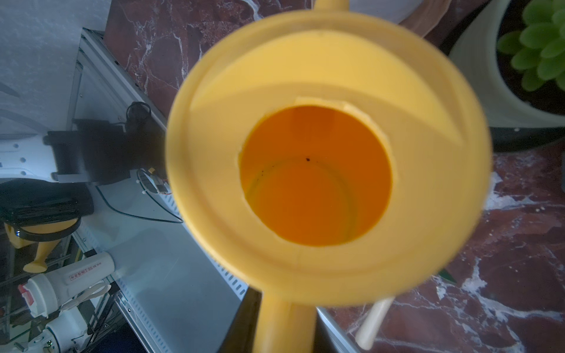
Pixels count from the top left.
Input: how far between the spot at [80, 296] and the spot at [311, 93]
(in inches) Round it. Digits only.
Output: 30
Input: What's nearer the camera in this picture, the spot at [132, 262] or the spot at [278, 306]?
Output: spot at [278, 306]
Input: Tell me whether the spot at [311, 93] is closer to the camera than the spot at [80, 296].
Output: yes
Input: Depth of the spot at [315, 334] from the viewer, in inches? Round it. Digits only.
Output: 2
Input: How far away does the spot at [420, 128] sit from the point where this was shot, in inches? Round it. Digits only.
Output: 2
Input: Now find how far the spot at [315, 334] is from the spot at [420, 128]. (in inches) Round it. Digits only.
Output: 2
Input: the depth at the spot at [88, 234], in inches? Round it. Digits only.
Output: 24
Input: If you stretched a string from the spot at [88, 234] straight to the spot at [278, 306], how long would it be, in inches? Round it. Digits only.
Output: 32
